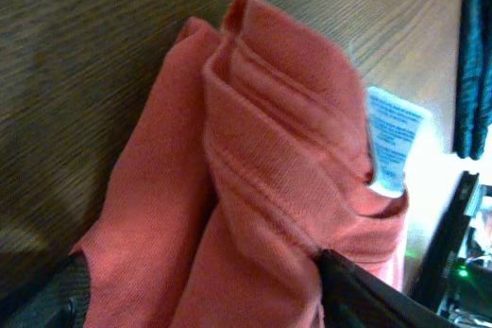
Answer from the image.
<question>Gripper aimed at the white tag located at (396,116), within 50 mm?
a: No
b: Yes</question>
<answer>a</answer>
<question>Along the approach axis only, how far from the fingertips to the white tag located at (396,116)?
a: 25 mm
b: 16 mm
c: 39 mm
d: 61 mm</question>
<answer>c</answer>
